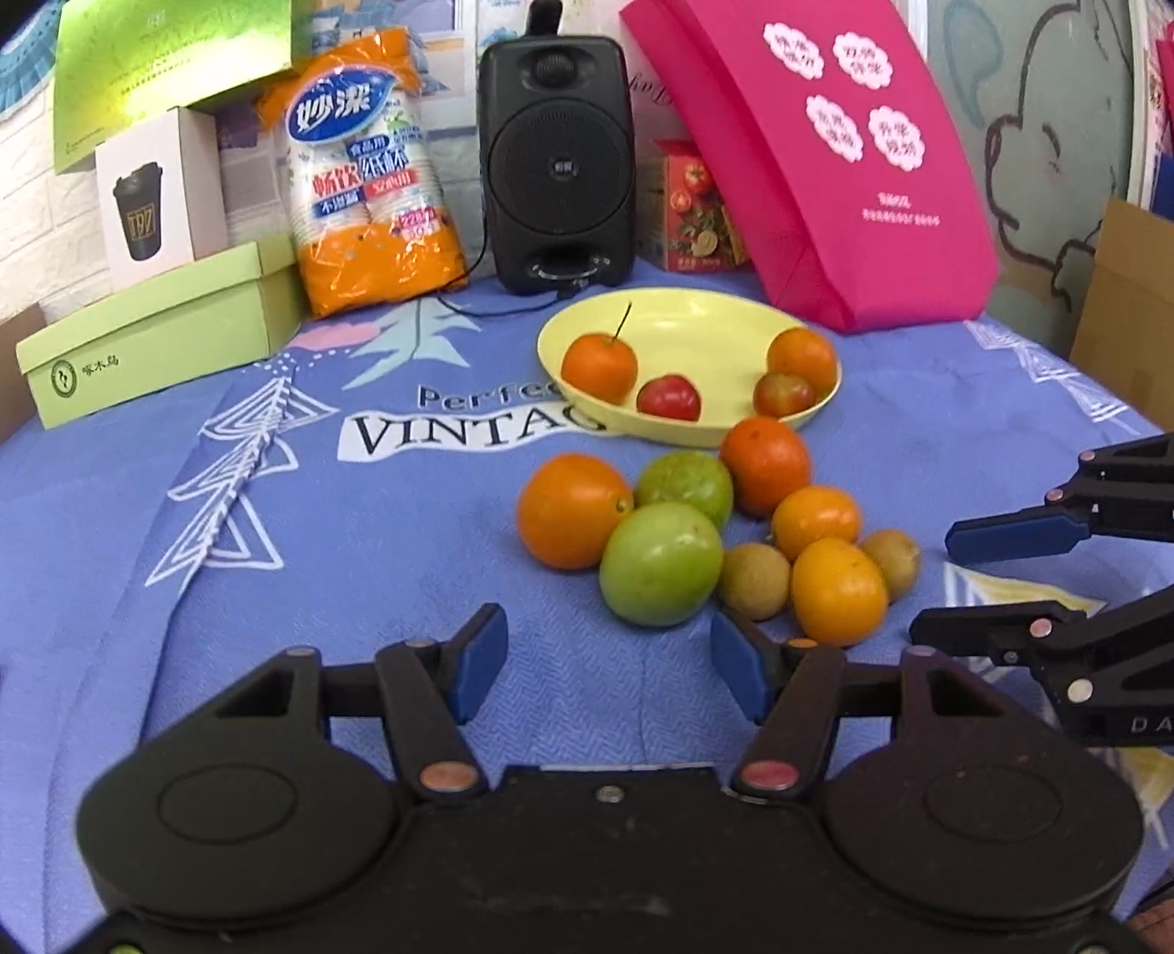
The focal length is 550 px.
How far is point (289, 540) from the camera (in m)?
0.204
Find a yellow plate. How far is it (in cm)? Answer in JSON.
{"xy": [715, 339], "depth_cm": 36.3}
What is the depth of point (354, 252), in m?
0.397
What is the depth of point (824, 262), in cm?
34.5
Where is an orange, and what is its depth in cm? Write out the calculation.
Position in the image: (577, 498)
Edge pixels: (538, 561), (602, 461)
Size in the image = sqrt((602 - 538)**2 + (561 - 461)**2) = 119 px
Physical size ~ 4.2 cm
Depth = focal length * physical size / size in the image = 550 * 4.2 / 119 = 19.4 cm
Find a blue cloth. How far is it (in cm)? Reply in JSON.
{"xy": [193, 531], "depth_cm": 20.1}
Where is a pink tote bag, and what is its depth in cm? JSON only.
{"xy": [817, 117], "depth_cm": 37.0}
